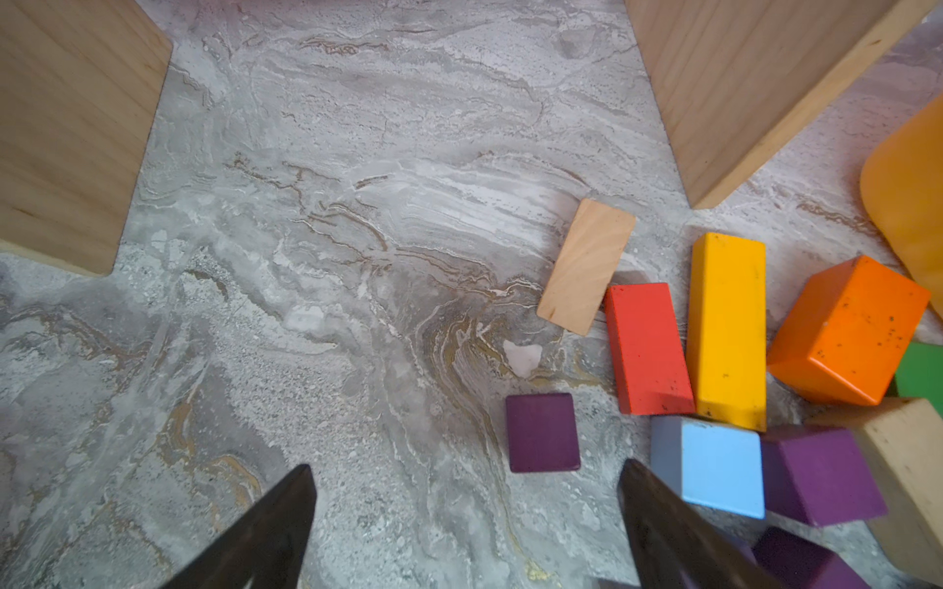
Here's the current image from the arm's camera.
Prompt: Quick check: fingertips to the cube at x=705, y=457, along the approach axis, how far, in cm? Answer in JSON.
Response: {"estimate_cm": 2.8}

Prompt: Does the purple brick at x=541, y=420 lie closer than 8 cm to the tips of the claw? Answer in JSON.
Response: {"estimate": true}

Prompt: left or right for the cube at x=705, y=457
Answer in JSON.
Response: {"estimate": "right"}

